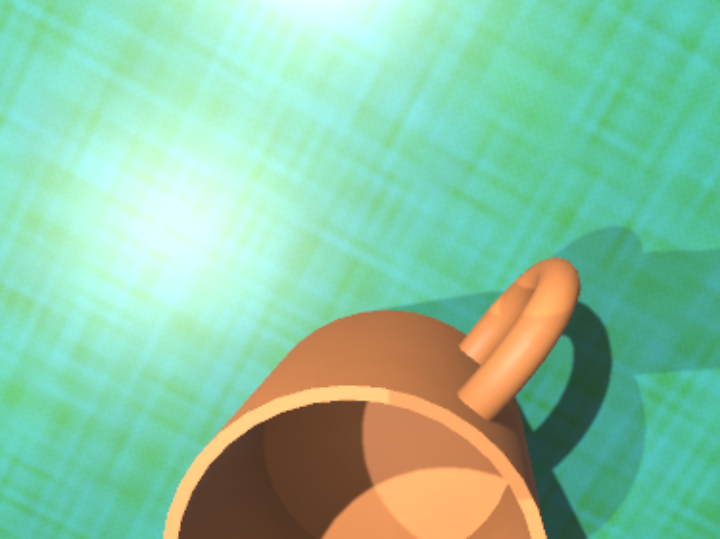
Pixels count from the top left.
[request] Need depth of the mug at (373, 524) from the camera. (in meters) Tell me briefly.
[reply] Depth: 0.272 meters.
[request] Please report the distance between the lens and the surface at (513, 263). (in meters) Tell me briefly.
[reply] Approximately 0.261 meters.
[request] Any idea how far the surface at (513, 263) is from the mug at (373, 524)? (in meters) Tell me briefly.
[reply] Somewhere around 0.091 meters.
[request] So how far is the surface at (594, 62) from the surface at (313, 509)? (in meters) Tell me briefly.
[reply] Around 0.155 meters.
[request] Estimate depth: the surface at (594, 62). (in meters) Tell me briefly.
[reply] The surface at (594, 62) sits about 0.251 meters away.
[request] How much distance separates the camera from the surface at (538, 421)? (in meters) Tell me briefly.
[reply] Roughly 0.266 meters.
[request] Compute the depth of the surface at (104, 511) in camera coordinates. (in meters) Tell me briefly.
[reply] The camera is 0.286 meters from the surface at (104, 511).
